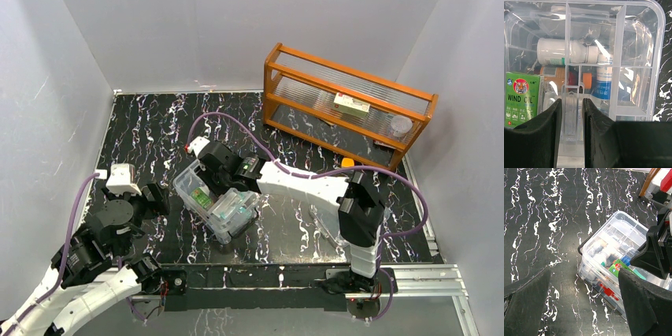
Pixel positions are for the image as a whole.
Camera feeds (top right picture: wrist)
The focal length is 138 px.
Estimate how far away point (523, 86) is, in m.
0.13
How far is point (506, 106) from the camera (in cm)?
13.3
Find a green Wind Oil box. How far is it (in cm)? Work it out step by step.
Location: (522, 96)
Edges: (505, 99), (543, 101)
Size in the image = sqrt((543 - 505)^2 + (101 - 99)^2) = 38 px
Real size ≈ 3.5 cm
Distance = focal length * real size / size in the image = 138 * 3.5 / 38 = 12.7 cm
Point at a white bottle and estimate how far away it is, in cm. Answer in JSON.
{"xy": [559, 51], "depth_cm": 19.2}
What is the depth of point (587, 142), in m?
0.09
